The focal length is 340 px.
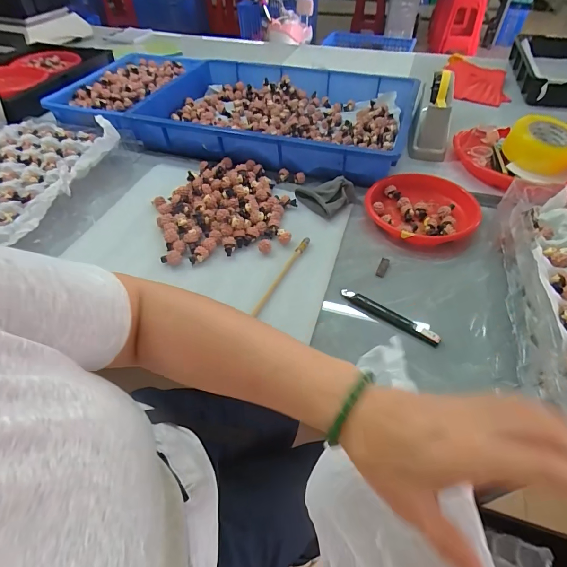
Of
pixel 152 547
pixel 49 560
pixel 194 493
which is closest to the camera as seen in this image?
pixel 49 560

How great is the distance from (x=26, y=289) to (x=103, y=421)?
8.9 cm

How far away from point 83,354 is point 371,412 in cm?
19.3

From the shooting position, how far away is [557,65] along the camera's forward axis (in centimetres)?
109.4

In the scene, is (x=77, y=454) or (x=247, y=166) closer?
(x=77, y=454)

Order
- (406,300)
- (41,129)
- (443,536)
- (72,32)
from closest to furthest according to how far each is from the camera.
(443,536) → (406,300) → (41,129) → (72,32)

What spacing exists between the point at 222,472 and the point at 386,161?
0.57m

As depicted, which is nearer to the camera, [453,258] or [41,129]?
[453,258]

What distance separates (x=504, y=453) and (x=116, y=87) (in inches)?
41.06

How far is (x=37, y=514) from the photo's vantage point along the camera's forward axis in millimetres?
160

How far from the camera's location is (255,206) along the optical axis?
55.9cm

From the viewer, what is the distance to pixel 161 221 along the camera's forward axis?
563 mm

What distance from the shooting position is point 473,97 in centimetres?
90.9

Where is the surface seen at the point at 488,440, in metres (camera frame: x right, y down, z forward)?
(0.110, 0.084, 0.181)

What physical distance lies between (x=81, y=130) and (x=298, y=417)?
79.9 cm

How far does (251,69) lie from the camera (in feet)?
3.20

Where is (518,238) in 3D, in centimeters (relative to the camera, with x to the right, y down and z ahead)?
(30.5, -5.9, 44.0)

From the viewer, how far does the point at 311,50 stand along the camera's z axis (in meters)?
1.34

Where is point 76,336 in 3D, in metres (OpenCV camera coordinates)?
(-0.134, 0.034, 0.226)

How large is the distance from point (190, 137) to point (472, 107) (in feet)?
2.37

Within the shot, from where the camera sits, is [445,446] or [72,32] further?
[72,32]

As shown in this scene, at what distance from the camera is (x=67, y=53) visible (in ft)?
3.70

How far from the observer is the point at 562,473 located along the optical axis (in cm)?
16.5
